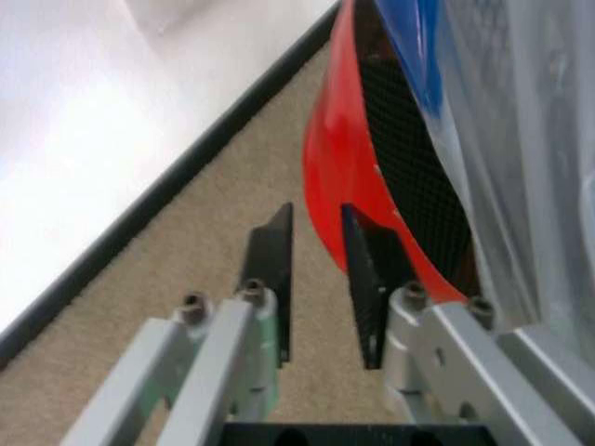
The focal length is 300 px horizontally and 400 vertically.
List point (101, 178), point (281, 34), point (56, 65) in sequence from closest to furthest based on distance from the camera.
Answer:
1. point (56, 65)
2. point (101, 178)
3. point (281, 34)

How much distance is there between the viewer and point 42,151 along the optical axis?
331 mm

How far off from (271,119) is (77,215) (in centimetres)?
32.1

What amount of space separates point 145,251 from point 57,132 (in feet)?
0.702

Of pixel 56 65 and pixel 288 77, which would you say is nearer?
pixel 56 65

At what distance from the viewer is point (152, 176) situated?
18.55 inches

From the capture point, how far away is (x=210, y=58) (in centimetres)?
41.5

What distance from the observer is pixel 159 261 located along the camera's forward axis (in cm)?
50.8

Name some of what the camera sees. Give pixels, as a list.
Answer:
- bag (521, 139)

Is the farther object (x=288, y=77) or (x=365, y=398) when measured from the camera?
(x=288, y=77)

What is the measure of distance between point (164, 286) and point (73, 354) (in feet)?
0.538

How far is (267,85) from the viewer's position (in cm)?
53.0

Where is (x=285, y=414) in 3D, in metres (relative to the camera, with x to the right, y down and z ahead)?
(-0.015, 0.208, 0.438)

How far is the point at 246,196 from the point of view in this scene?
0.522 m

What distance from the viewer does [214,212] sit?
52.0cm

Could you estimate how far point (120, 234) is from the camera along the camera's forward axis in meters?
0.492

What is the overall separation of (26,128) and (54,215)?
110 millimetres

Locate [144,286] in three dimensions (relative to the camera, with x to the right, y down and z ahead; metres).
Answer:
(-0.252, 0.078, 0.502)
